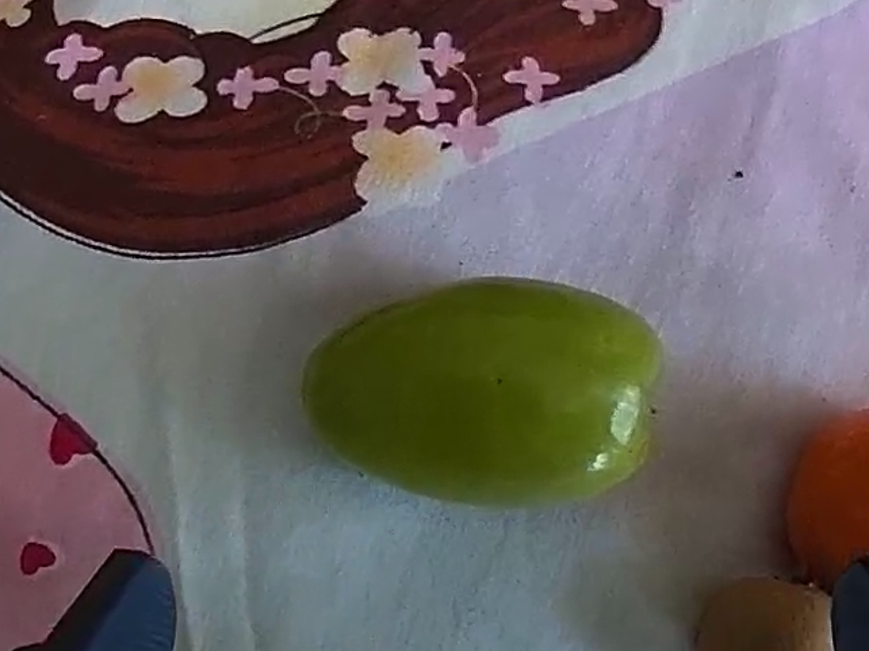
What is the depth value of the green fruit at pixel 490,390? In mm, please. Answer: approx. 117 millimeters
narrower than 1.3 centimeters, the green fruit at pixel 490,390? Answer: nope
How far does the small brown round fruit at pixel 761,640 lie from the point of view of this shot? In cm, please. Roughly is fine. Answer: approx. 13 centimeters
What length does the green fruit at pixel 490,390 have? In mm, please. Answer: approx. 52 millimeters
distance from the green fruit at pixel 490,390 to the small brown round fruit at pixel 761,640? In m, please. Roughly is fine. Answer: approx. 0.06 meters
